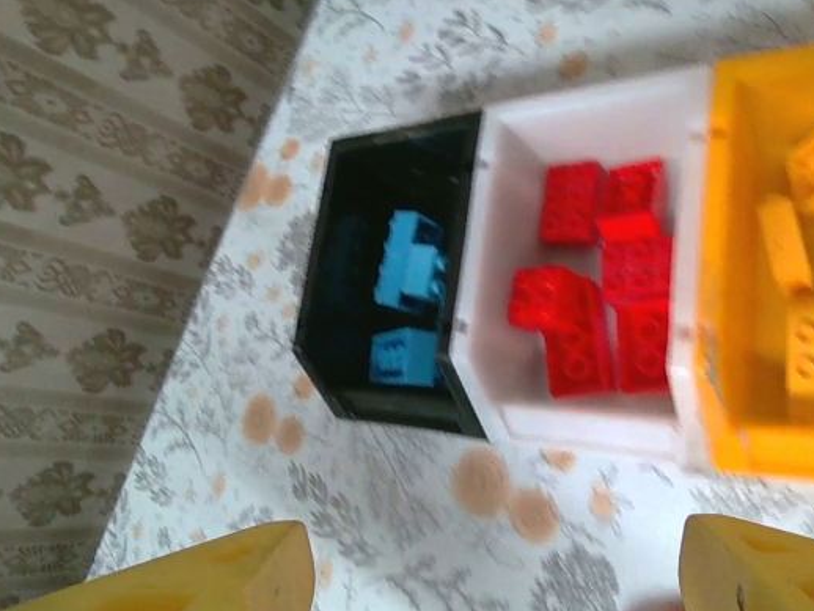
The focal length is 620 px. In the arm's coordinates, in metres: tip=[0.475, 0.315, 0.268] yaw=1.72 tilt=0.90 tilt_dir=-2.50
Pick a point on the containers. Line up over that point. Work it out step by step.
Containers: pixel (594, 98)
Going straight down, the gripper lands at: (759, 519)
Error right in the image ≈ -0.033 m
Error up in the image ≈ 0.199 m
Image right, in the arm's axes = (cos(yaw), sin(yaw)) = (cos(1.72), sin(1.72)) = (-0.149, 0.989)
Image up, in the arm's axes = (-sin(yaw), cos(yaw)) = (-0.989, -0.149)
Move = error right · image right + error up · image up = -0.033 · (-0.149, 0.989) + 0.199 · (-0.989, -0.149) = (-0.192, -0.062) m
Target = tip + move = (0.475, 0.315) + (-0.192, -0.062) = (0.283, 0.253) m
Length of the move = √((-0.192)² + (-0.062)²) = 0.202 m
Lined up to begin with (within 0.02 m)? 0.202 ≥ 0.02, so no
